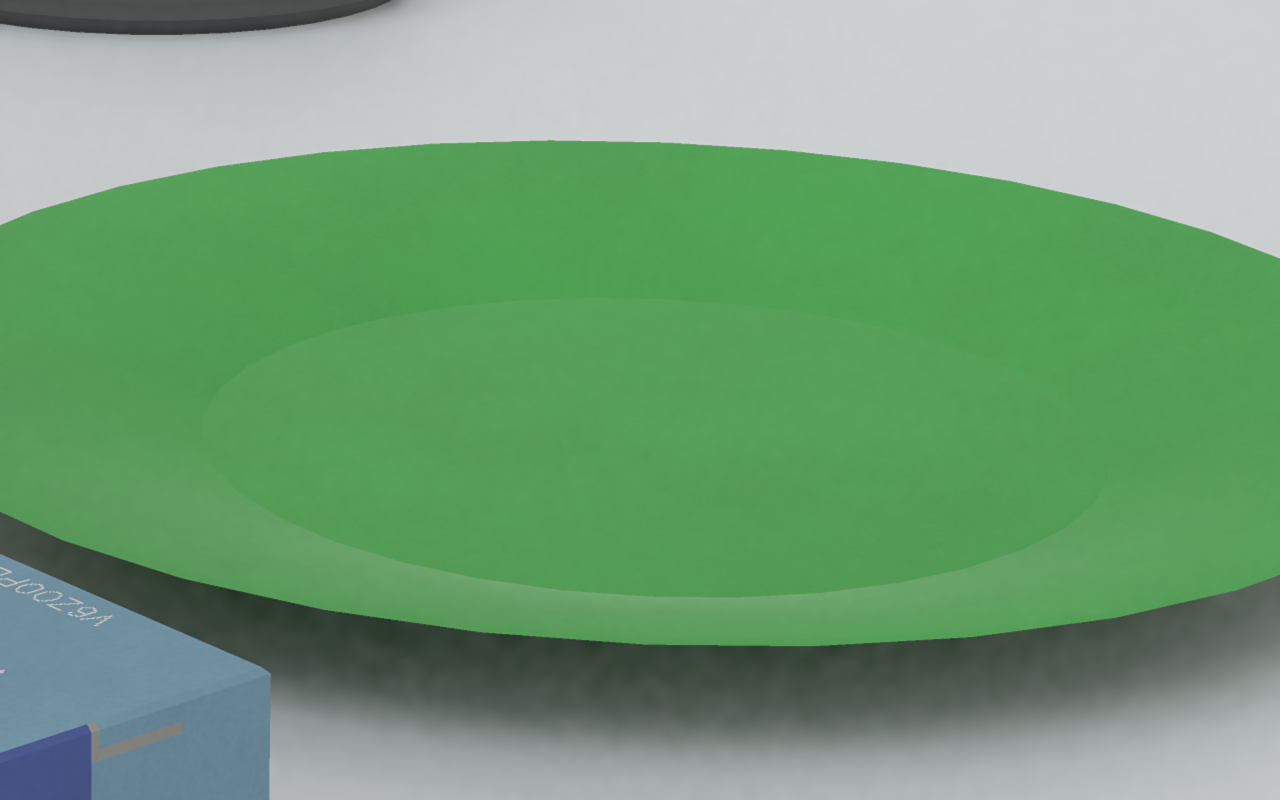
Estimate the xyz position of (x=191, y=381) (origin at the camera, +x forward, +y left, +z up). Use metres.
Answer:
(0.666, 0.069, 0.003)

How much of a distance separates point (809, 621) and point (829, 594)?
3.4cm

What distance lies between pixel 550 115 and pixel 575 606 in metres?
0.294

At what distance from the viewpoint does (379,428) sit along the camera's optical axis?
65.2 cm

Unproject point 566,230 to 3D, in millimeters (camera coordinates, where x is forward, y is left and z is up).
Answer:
(734, 12, 29)

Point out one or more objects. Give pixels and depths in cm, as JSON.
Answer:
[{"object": "plate", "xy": [645, 392], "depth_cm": 67.3}]

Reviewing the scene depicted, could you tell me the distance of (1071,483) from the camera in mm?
641

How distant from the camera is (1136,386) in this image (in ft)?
2.215

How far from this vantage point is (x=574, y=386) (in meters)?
0.675

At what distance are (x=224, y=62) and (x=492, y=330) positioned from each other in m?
0.194

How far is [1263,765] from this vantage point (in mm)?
553

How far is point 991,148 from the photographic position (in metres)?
0.835

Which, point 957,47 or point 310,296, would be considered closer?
point 310,296

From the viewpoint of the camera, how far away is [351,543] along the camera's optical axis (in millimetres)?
605

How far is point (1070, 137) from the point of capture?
0.845m

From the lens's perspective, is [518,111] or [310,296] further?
[518,111]

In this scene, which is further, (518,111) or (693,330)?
(518,111)

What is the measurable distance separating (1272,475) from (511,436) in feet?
0.374
